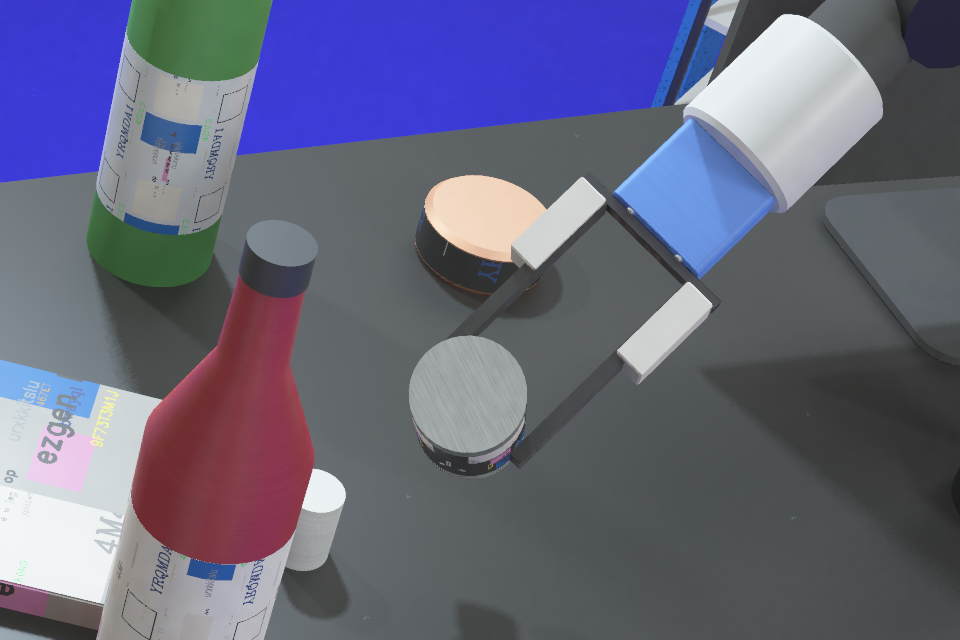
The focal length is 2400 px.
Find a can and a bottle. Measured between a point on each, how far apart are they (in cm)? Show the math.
Can: pixel (474, 230), depth ≈ 148.4 cm
Bottle: pixel (468, 406), depth ≈ 112.7 cm
Offset in the image plane ≈ 9.6 cm
Depth offset = 148.4 − 112.7 = 35.7 cm
Total distance = √(offset in the image plane² + depth offset²) = √(9.6² + 35.7²) = 37.0 cm
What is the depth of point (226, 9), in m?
1.306
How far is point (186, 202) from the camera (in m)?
1.384
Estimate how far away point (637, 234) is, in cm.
121.2
